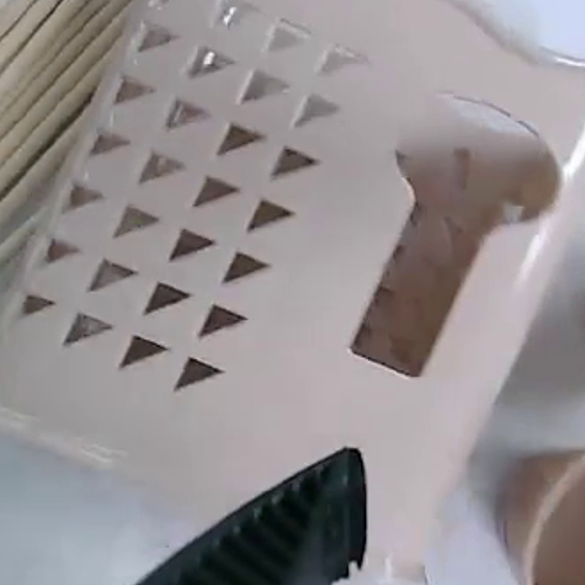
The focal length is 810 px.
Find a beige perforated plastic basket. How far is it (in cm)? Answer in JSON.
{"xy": [319, 189], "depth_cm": 22.1}
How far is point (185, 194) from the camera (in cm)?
22.2
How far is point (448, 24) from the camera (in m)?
0.221
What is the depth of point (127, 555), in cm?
28.0
